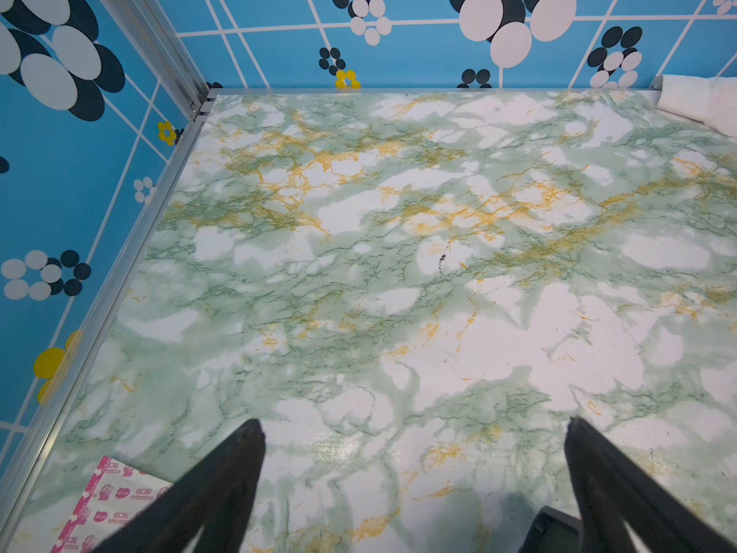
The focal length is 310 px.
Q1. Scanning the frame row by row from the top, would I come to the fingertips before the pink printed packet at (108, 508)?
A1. Yes.

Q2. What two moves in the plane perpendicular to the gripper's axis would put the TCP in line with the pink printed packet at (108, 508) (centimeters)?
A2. It's 22.1 cm to the left and 16.9 cm down.

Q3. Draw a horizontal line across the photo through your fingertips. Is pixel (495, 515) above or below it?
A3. Pixel (495, 515) appears below the fingertips in the photo.

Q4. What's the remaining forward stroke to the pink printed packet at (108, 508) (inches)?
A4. Roughly 2.7 in.

